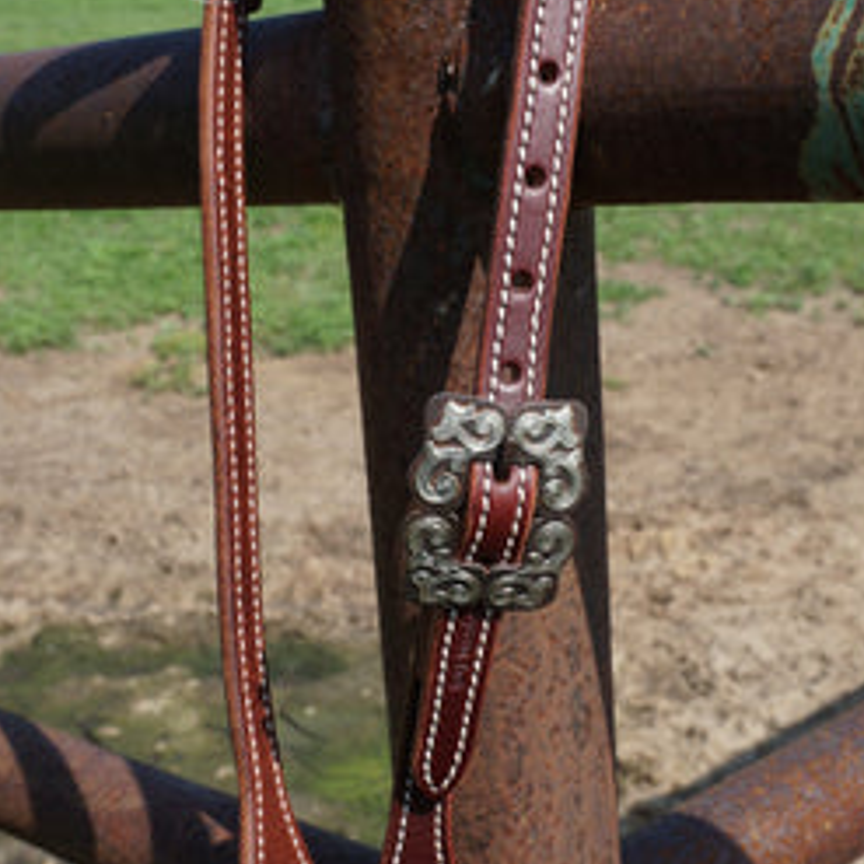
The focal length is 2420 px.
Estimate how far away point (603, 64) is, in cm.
64.2
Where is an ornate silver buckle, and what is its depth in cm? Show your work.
Position in the image: (449, 491)
Edges: (463, 610), (526, 404)
Size in pixels = √((526 − 463)² + (610 − 404)²) = 215 px
True size ≈ 5.6 cm
Depth = focal length × true size / size in pixels = 2420 × 5.6 / 215 = 63.0 cm
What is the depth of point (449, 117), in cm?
66.9
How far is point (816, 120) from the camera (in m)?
0.605
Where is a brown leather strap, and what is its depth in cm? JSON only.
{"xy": [501, 414], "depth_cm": 61.9}
